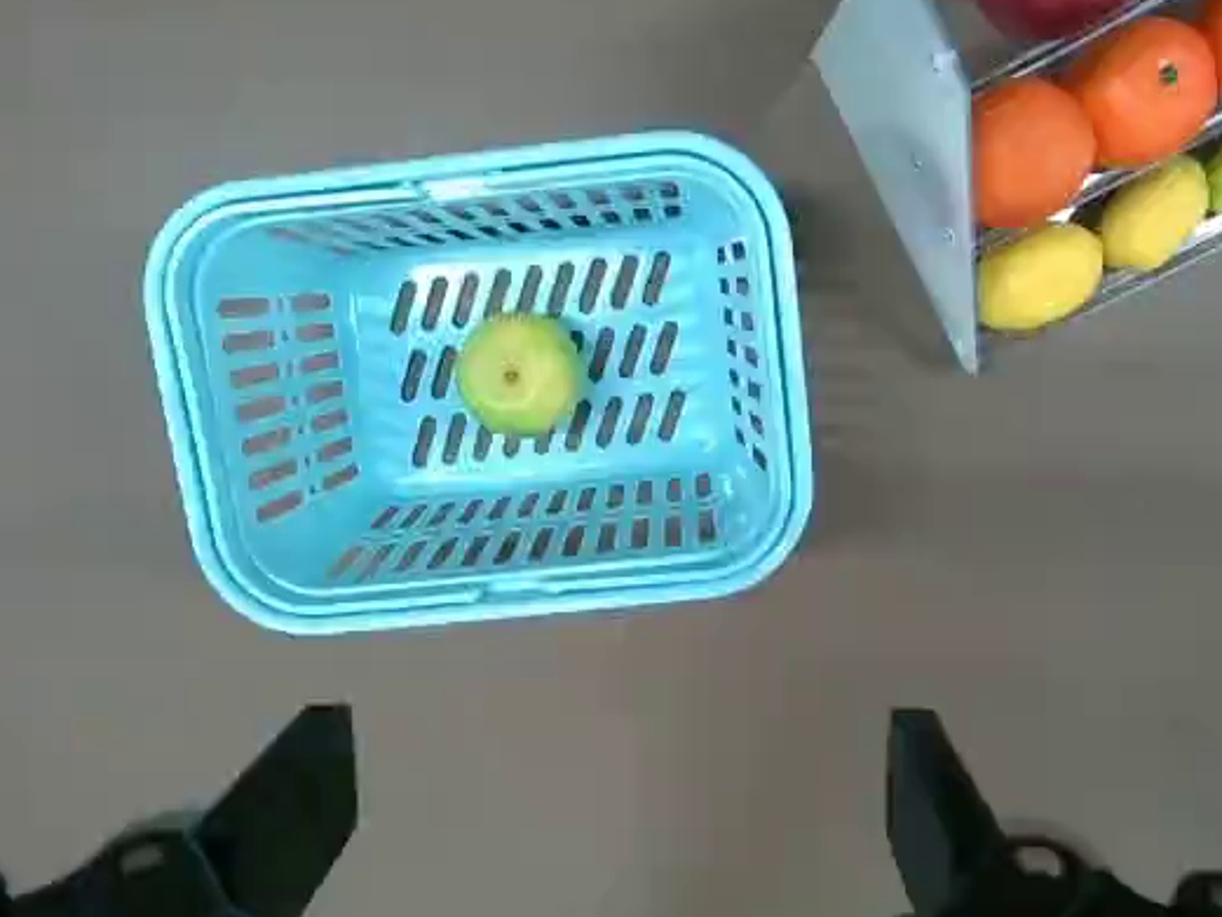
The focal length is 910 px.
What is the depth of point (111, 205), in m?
0.620
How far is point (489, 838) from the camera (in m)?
0.687
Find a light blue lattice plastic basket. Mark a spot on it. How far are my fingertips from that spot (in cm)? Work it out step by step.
Where the fingertips would meet: at (626, 723), depth ≈ 15.6 cm
Light blue lattice plastic basket: at (261, 542), depth ≈ 49.6 cm
Ahead = object depth − fingertip depth = 49.6 − 15.6 = 34.0 cm
Right of the fingertips ≈ -21.8 cm
Down from the fingertips ≈ 1.2 cm
Straight-line distance = √(ahead² + right² + down²) = √(34.0² + (-21.8)² + 1.2²) = 40.4 cm
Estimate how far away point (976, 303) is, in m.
0.534
